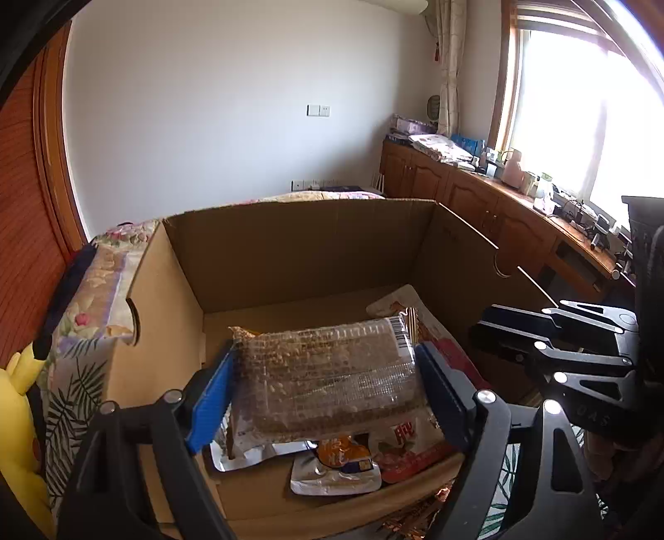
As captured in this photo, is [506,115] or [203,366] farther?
[506,115]

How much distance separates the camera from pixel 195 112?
1.24 m

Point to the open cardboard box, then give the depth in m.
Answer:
(291,245), 0.253 m

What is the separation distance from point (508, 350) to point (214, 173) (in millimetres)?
1886

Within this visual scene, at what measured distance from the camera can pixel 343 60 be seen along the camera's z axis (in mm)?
1335

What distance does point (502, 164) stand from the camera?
1248mm

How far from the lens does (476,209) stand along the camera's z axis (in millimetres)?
1230

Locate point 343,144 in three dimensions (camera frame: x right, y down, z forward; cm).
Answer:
(9.9, -102.0, 179.0)

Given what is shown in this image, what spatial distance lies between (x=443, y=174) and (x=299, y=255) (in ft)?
4.86

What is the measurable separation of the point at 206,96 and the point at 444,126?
167.1 centimetres

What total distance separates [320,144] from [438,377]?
6.365ft

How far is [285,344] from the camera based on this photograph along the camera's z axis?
0.10 metres

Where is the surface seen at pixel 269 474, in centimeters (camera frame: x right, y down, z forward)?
(-4.6, 15.1, 14.7)

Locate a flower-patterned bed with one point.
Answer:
(83, 316)

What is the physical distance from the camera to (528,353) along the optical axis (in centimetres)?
9.8

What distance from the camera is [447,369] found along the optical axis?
0.282ft

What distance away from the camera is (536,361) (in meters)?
0.09

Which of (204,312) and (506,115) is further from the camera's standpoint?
(506,115)
